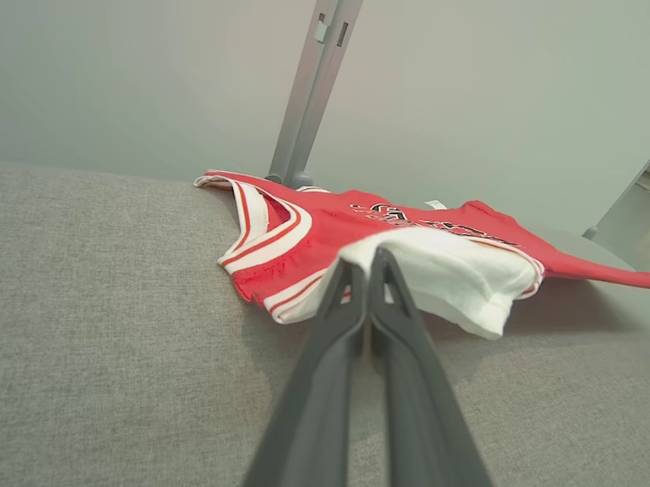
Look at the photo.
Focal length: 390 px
<question>I'm trying to figure out if the grey metal post at x=313, y=68 or the surface at x=207, y=294 is closer to the camera. Which?</question>
<answer>It's the surface at x=207, y=294.</answer>
<question>How far is the surface at x=345, y=7 from where the picture was taken?</question>
<answer>It's roughly 567 millimeters from the lens.</answer>
<question>Depth reading at the surface at x=67, y=363?</question>
<answer>Estimated at 178 millimeters.</answer>
<question>Work out how far the grey metal post at x=313, y=68 is from the surface at x=345, y=7.</question>
<answer>Around 98 millimeters.</answer>
